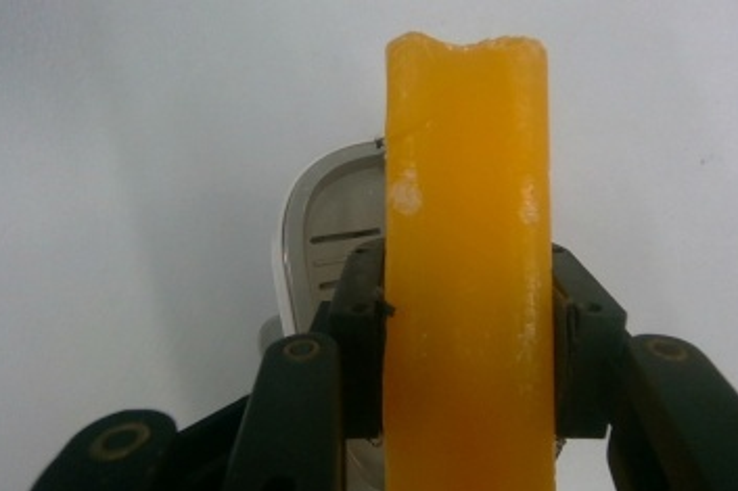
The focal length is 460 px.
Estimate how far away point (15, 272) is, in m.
0.189
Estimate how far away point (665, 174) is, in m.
0.215
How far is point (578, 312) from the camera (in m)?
0.076
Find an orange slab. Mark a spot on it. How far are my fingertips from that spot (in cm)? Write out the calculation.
Where the fingertips would meet: at (453, 276), depth ≈ 11.2 cm
Orange slab: at (467, 274), depth ≈ 8.2 cm
Forward = object depth - fingertip depth = 8.2 - 11.2 = -3.0 cm
Right of the fingertips ≈ 0.0 cm
Down from the fingertips ≈ -0.2 cm
Straight-line distance = √(forward² + right² + down²) = √((-3.0)² + 0.0² + (-0.2)²) = 3.0 cm
